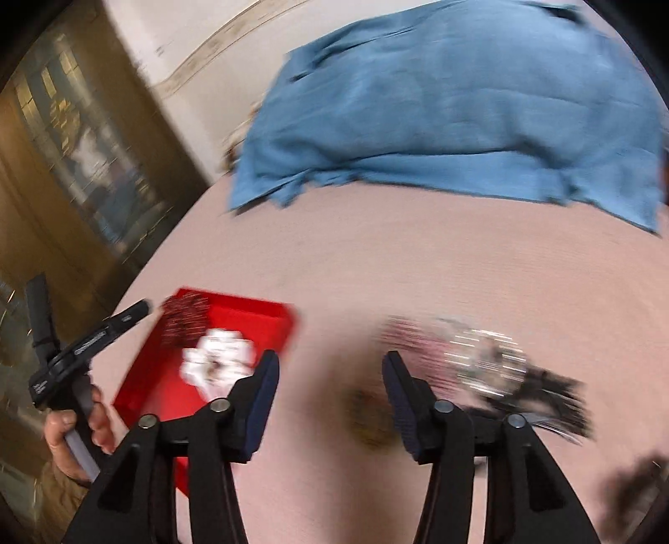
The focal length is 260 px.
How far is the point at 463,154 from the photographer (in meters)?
0.349

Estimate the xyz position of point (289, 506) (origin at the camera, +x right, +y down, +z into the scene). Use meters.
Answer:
(-0.036, 0.191, 0.164)

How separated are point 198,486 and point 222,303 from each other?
0.328 m

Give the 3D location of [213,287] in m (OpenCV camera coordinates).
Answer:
(-0.198, -0.004, 0.407)

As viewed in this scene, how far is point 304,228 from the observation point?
0.420 m

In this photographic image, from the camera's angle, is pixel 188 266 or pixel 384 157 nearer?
pixel 384 157

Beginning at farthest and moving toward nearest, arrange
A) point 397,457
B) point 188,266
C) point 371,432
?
point 188,266, point 371,432, point 397,457

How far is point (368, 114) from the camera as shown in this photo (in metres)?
0.372

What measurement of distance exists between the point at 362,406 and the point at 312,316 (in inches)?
4.85

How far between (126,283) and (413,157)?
1.113m

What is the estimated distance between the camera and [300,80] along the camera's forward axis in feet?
1.738

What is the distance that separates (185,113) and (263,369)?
4.363ft

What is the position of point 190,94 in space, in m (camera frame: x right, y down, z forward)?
(-0.627, -0.880, 0.780)

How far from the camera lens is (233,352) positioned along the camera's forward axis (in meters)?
0.265

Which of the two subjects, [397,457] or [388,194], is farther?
[388,194]

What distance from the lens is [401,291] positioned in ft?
0.911

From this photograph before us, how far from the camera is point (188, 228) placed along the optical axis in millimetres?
641

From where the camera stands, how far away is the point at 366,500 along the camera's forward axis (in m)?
0.154

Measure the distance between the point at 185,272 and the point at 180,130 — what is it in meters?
0.906

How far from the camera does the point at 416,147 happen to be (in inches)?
14.93

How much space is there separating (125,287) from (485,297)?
3.870 feet

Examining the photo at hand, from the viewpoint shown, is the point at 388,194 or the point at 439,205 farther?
the point at 388,194

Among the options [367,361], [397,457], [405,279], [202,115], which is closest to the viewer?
[397,457]
